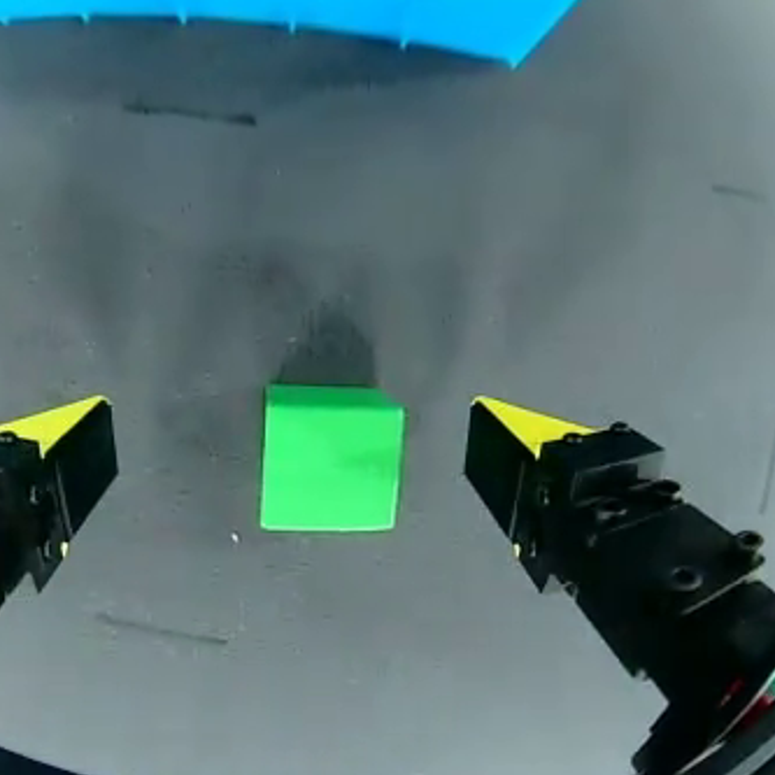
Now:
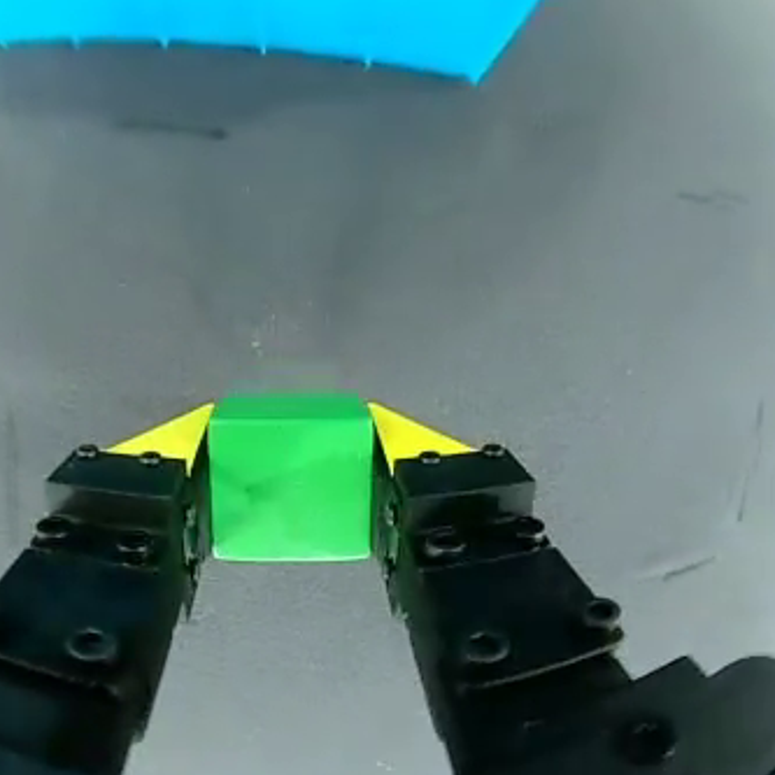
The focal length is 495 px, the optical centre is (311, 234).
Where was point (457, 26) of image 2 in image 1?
[499, 10]
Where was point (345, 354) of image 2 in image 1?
[382, 354]
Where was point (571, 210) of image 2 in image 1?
[606, 203]
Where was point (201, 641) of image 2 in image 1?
[226, 655]
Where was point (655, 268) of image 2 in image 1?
[684, 262]
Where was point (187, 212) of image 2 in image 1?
[210, 202]
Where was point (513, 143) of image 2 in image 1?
[549, 132]
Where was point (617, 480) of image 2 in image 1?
hidden
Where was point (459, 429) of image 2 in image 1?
hidden
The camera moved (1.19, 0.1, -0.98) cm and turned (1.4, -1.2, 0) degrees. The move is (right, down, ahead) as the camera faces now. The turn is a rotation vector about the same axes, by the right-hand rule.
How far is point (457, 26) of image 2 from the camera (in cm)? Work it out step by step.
In image 1: (499, 10)
Lens distortion: too large to triangulate
Depth by eye ≈ 12.6 cm
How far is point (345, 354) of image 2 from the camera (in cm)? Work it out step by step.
In image 1: (382, 354)
Lens distortion: small
Corrected for the turn = (382, 354) rotated by (-1.4, 1.2, 0) degrees = (393, 367)
Shift in x = 393 - 345 = 48 px
Pixels from centre = 393 - 311 = 82 px
Depth = (focal length × move right - pixels from centre × move ahead) / shift = (495 × 1.19 - 82 × (-0.98)) / 48 = (589.05 - (-80.36)) / 48 = 669.41 / 48 = 13.9 cm
